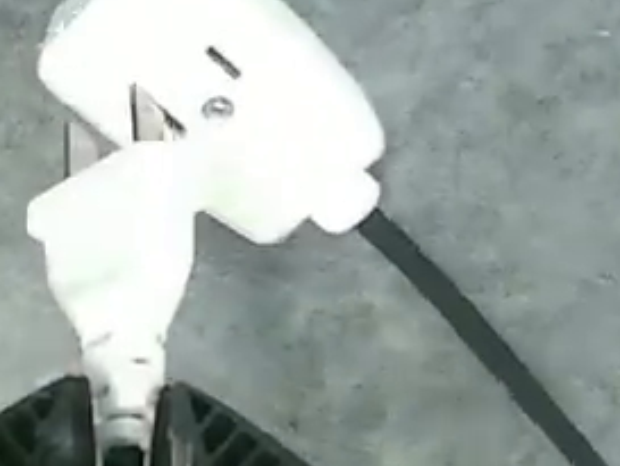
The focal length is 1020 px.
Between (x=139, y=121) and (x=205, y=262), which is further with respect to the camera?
(x=205, y=262)

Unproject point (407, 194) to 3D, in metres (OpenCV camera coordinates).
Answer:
(0.017, -0.007, 0.180)

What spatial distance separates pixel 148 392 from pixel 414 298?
72mm

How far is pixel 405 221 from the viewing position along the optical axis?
18.2 centimetres

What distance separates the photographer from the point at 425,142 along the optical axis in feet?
0.576

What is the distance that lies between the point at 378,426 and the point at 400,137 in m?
0.060

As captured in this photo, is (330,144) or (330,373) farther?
(330,373)

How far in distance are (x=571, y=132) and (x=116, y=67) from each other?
0.077m

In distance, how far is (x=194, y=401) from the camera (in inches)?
4.93

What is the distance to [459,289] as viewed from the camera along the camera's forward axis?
0.618 feet

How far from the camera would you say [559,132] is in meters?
0.175

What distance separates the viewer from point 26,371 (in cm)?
19.4

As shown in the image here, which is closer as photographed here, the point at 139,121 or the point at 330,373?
the point at 139,121

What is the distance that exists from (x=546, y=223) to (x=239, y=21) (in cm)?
7.0

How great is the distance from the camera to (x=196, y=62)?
14.6 cm

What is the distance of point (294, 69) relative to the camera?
5.84 inches

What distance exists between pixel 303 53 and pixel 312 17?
0.019 metres

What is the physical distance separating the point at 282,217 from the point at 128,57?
0.035 metres

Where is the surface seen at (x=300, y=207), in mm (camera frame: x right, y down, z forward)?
(-1, -4, 160)

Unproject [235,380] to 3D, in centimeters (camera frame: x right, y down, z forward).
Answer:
(-1.4, 2.9, 19.7)

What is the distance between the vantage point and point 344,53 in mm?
168
